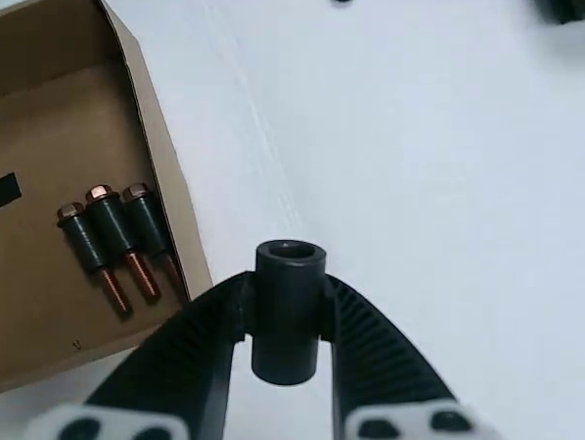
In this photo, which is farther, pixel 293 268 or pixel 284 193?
pixel 284 193

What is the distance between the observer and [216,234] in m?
0.27

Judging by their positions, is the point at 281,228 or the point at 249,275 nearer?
the point at 249,275

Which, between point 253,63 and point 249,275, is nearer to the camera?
point 249,275

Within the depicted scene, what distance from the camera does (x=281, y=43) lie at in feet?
0.91

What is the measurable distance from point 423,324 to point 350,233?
0.07 metres

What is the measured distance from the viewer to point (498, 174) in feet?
0.83

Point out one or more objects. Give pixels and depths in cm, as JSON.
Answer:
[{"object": "black sleeve", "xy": [289, 327], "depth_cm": 12.8}]

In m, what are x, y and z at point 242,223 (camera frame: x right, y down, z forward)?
(-0.031, 0.002, 0.268)

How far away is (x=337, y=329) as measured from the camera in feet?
0.36

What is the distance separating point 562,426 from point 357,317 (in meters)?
0.20

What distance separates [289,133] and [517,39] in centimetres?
14.7

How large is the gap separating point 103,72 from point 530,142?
26.6cm

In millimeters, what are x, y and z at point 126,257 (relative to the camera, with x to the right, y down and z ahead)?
(-98, 22, 264)

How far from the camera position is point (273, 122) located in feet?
0.90

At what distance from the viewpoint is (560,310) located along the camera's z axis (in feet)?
0.80

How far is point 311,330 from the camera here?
13.0 centimetres

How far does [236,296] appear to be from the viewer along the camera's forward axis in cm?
12.4
